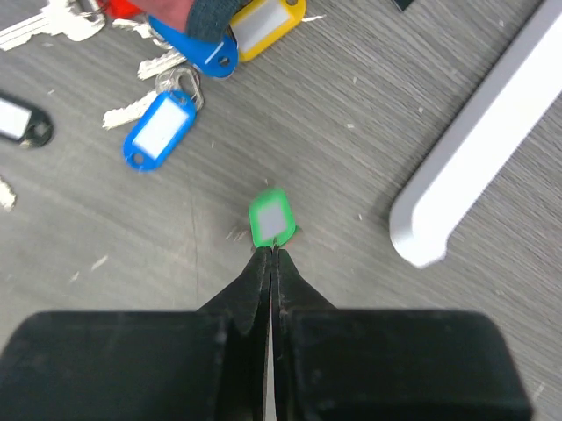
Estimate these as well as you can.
Operator: which one closer to camera, pixel <442, 194> or pixel <526, 323>?
Robot: pixel <442, 194>
Operator: Can you tell me whether the green-tagged key at <270, 218> or pixel <398, 300> is closer to the camera?
Robot: the green-tagged key at <270, 218>
Operator: what is distance of pixel <51, 67> to the camera
Robot: about 170 mm
Operator: What's the camera's distance to pixel <101, 146>?
Robot: about 182 mm
Operator: Where along the depth axis is pixel <532, 74>, counting from the camera?
Robot: about 175 mm
Operator: Give the depth of pixel <255, 181> relative to the camera.
Robot: about 196 mm
